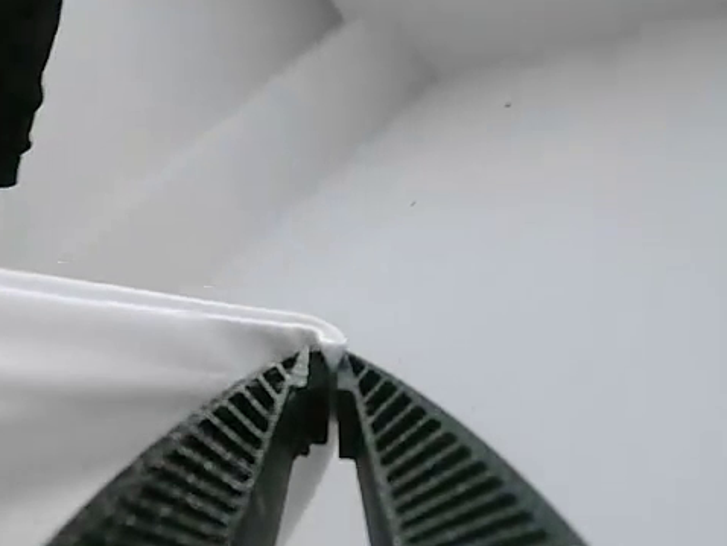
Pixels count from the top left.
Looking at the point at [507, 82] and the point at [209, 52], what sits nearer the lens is the point at [507, 82].
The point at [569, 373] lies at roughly 40.9 centimetres from the camera.
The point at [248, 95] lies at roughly 102.3 centimetres from the camera.
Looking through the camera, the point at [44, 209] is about 94.3 centimetres away.
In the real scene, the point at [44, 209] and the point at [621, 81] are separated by 74.4 centimetres, point to point.
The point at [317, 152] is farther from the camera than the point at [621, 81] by 35.3 centimetres.
